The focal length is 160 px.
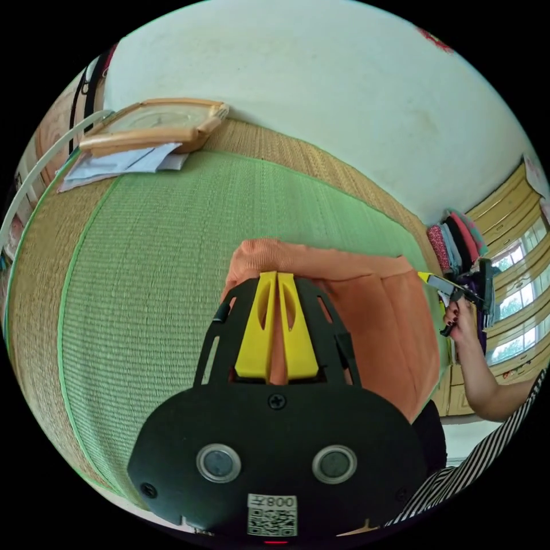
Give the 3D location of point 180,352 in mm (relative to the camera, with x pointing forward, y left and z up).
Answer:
(117, 84, -62)

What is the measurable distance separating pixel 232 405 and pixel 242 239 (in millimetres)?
170

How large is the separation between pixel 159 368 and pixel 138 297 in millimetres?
67

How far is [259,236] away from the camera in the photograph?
0.642 feet

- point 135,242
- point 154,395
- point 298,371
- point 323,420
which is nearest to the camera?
point 323,420

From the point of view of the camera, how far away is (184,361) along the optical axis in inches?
4.53

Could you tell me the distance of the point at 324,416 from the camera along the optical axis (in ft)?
0.135

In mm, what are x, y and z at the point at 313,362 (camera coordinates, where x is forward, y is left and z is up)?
(65, -16, -36)

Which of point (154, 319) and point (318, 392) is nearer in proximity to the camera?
point (318, 392)

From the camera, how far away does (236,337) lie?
74mm

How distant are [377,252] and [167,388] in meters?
0.401

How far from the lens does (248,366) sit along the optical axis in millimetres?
62

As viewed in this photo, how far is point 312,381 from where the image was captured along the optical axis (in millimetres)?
61

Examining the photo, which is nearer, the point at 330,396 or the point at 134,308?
the point at 330,396

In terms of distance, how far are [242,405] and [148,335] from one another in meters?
0.120

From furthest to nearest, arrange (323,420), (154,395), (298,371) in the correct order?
1. (154,395)
2. (298,371)
3. (323,420)

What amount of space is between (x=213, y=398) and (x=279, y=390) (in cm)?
2.4

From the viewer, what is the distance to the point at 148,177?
15.8 centimetres

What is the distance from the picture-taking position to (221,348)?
69 millimetres

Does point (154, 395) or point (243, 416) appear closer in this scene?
point (243, 416)

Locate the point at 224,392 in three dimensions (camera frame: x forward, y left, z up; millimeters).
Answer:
(48, 19, -41)

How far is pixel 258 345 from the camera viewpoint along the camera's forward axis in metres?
0.072

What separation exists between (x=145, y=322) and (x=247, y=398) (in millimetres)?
126
